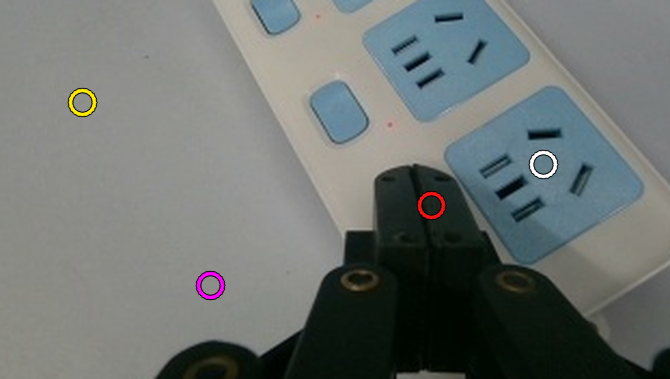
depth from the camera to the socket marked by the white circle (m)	0.107
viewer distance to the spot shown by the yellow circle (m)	0.185
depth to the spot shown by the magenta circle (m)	0.150
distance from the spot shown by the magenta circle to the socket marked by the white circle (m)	0.104
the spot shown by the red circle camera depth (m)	0.083
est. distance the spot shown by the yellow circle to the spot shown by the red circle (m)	0.158
